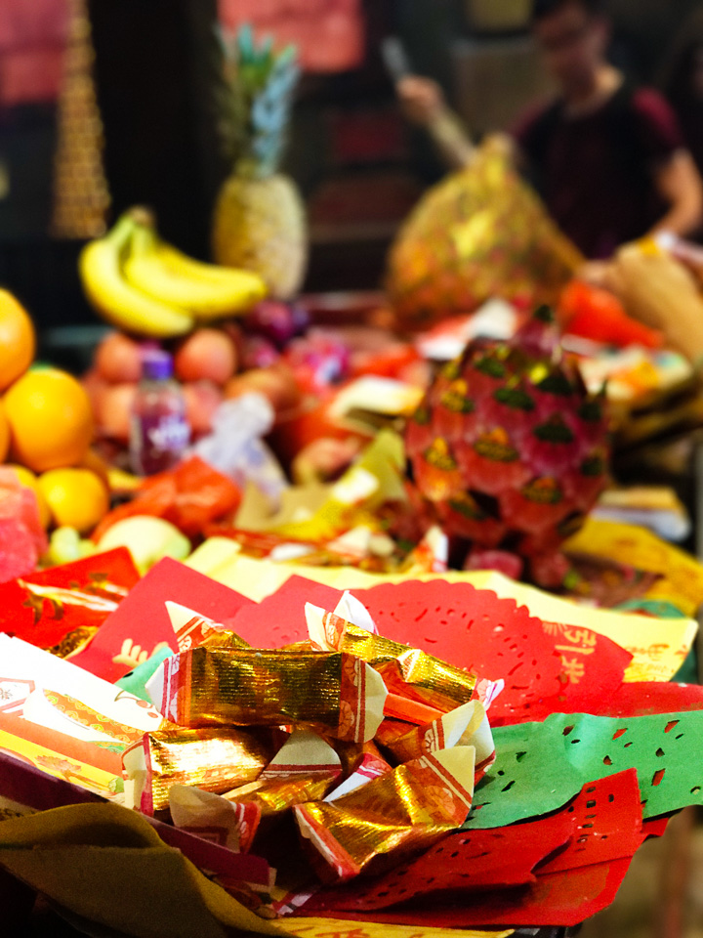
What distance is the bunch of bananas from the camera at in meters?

1.48 meters

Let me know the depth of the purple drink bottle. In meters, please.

1.26 meters

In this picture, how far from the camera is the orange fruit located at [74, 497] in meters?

1.01 meters

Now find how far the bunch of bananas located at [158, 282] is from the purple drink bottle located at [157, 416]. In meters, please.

0.27 meters

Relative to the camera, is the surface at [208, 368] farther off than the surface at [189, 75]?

no

